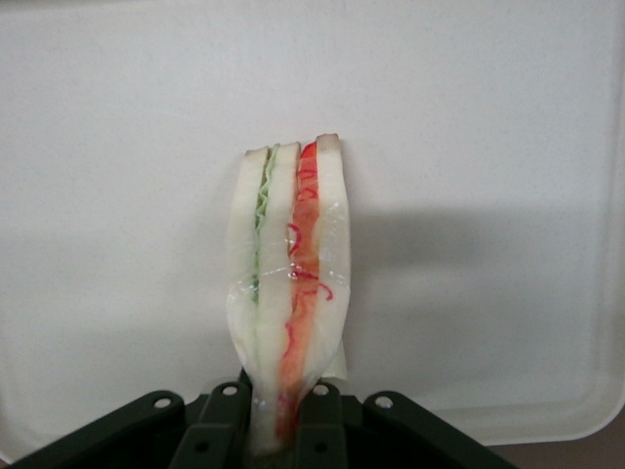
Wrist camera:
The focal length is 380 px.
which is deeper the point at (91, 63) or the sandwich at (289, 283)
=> point at (91, 63)
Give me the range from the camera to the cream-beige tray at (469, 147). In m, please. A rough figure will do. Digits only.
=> 0.19
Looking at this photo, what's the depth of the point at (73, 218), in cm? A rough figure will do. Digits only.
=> 21
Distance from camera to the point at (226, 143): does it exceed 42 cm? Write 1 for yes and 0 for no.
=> 0
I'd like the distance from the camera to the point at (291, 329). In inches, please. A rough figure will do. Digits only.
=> 5
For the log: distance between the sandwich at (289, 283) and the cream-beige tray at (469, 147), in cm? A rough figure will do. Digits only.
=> 13
